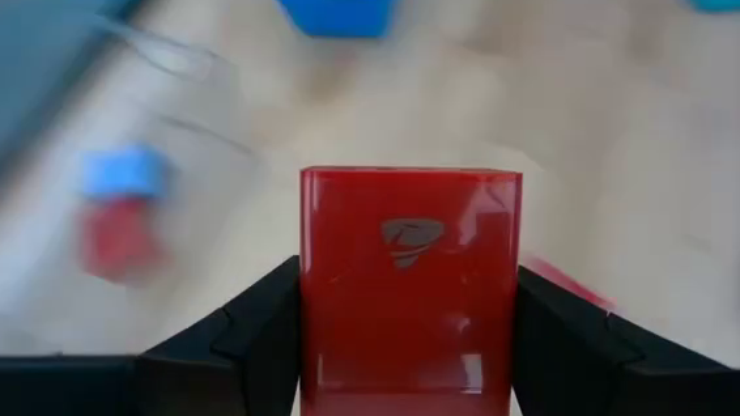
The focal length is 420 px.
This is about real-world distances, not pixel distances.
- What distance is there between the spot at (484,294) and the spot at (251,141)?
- 33.7 cm
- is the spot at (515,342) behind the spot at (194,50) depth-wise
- no
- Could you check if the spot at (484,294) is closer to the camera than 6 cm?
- no
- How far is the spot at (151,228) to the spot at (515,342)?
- 34.4 cm
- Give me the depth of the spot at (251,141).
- 38.6 cm
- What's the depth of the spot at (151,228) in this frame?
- 35.6 cm
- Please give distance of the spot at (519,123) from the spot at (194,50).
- 34.7 cm
